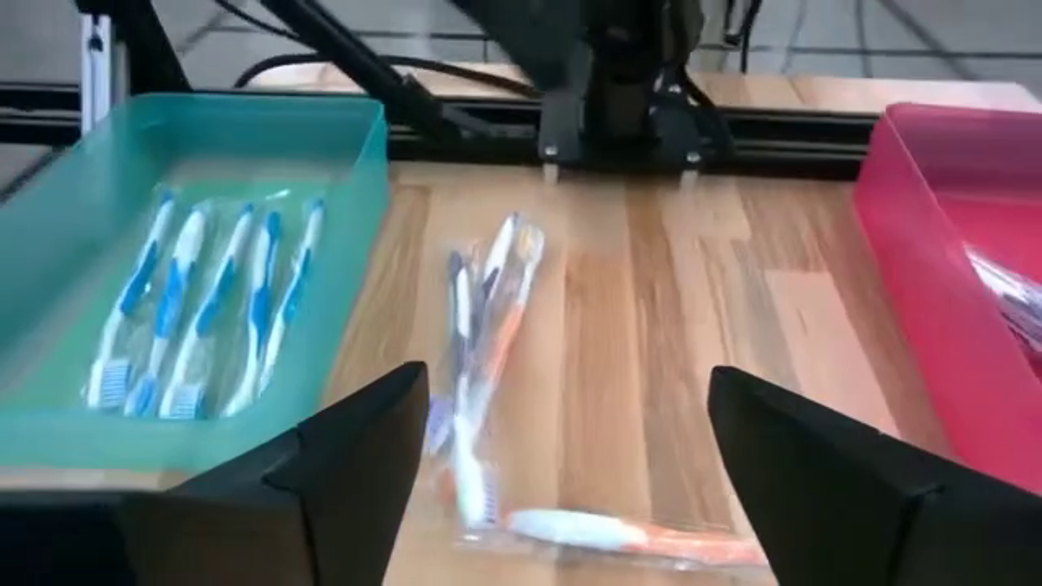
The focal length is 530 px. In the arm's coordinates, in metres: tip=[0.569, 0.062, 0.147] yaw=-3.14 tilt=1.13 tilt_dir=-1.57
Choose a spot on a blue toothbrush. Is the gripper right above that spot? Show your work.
Blue toothbrush: at (192, 233)
Spot straight below the gripper: below the image
Gap right in the image ≈ -0.231 m
Gap up in the image ≈ 0.212 m
Image right, in the arm's axes = (cos(yaw), sin(yaw)) = (cos(-3.14), sin(-3.14)) = (-1.000, -0.002)
Image up, in the arm's axes = (-sin(yaw), cos(yaw)) = (0.002, -1.000)
Move = gap right * image right + gap up * image up = -0.231 * (-1.000, -0.002) + 0.212 * (0.002, -1.000) = (0.231, -0.212) m
Goal = tip + move = (0.569, 0.062) + (0.231, -0.212) = (0.800, -0.150) m
Distance to move = sqrt(0.231^2 + (-0.212)^2) = 0.314 m
Lined up (within 0.02 m)? 0.314 >= 0.02, so no
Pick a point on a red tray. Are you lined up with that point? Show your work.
Red tray: at (950, 181)
Spot straight below the gripper: below the image
Gap right in the image ≈ 0.310 m
Gap up in the image ≈ 0.273 m
Image right, in the arm's axes = (cos(yaw), sin(yaw)) = (cos(-3.14), sin(-3.14)) = (-1.000, -0.002)
Image up, in the arm's axes = (-sin(yaw), cos(yaw)) = (0.002, -1.000)
Move = gap right * image right + gap up * image up = 0.310 * (-1.000, -0.002) + 0.273 * (0.002, -1.000) = (-0.309, -0.274) m
Goal = tip + move = (0.569, 0.062) + (-0.309, -0.274) = (0.260, -0.212) m
Distance to move = sqrt((-0.309)^2 + (-0.274)^2) = 0.413 m
Lined up (within 0.02 m)? 0.413 >= 0.02, so no
